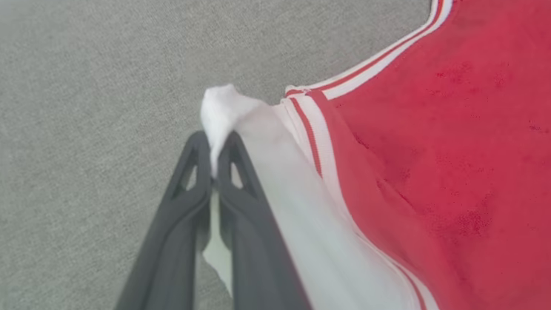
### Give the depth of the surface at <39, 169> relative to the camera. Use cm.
23.5

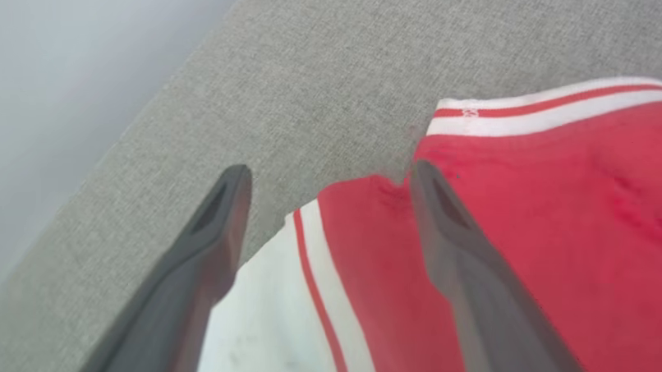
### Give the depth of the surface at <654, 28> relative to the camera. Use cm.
17.3

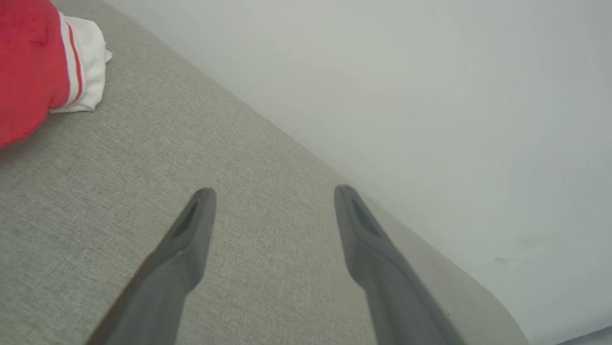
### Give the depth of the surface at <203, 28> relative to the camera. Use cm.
57.1

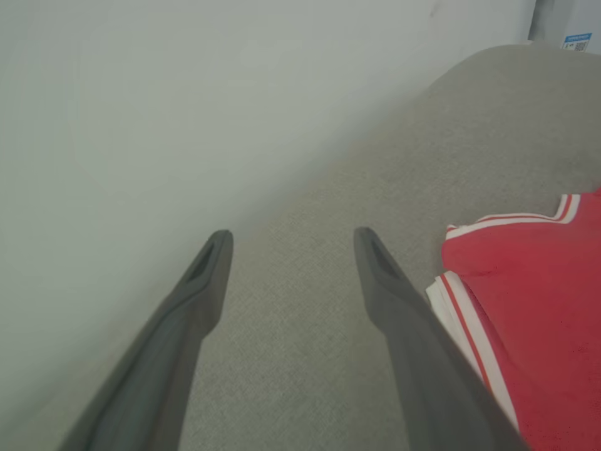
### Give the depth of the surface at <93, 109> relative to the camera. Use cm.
35.6

